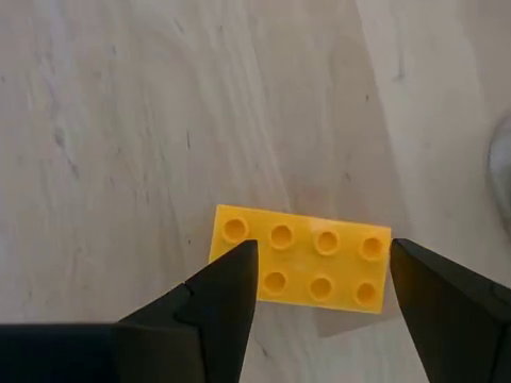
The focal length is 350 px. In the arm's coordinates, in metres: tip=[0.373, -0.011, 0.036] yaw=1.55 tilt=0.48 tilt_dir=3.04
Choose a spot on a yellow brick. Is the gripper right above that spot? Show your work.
Yellow brick: at (325, 255)
Where the gripper would land: (317, 249)
Gap right in the picture ~ 0.003 m
Gap up in the picture ~ -0.003 m
Picture right, in the arm's axes = (cos(yaw), sin(yaw)) = (cos(1.55), sin(1.55)) = (0.021, 1.000)
Picture up, in the arm's axes = (-sin(yaw), cos(yaw)) = (-1.000, 0.021)
Move = gap right * picture right + gap up * picture up = 0.003 * (0.021, 1.000) + (-0.003) * (-1.000, 0.021) = (0.003, 0.003) m
Target = tip + move = (0.373, -0.011) + (0.003, 0.003) = (0.376, -0.008) m
Distance to move = sqrt(0.003**2 + 0.003**2) = 0.004 m
Lined up (within 0.02 m)? 0.004 < 0.02, so yes
